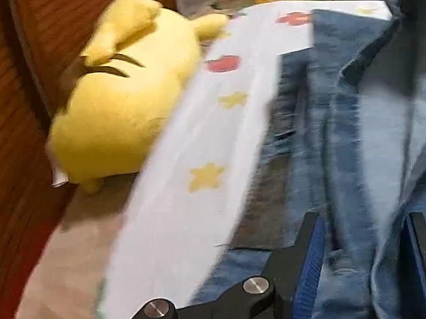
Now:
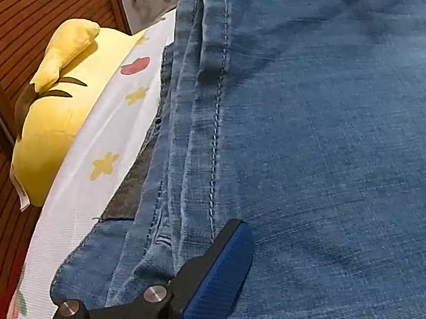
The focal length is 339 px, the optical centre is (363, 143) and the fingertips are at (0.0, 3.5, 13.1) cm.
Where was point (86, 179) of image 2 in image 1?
[184, 190]
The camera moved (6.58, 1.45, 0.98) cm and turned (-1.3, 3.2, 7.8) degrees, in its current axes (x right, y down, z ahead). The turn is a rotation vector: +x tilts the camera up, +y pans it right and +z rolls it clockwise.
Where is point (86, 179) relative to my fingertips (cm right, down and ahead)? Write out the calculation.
Match in image 1: (184, 190)
Lens distortion: too large to triangulate
Depth by eye ~ 15.7 cm
Right of the camera ~ -17.2 cm
Down from the camera ~ 2.2 cm
Offset = (right, down, depth) - fingertips = (-17.2, 2.2, 15.7) - (0.0, 3.5, 13.1) = (-17.2, -1.3, 2.6) cm
If I closed now, would that point be between the fingertips? no
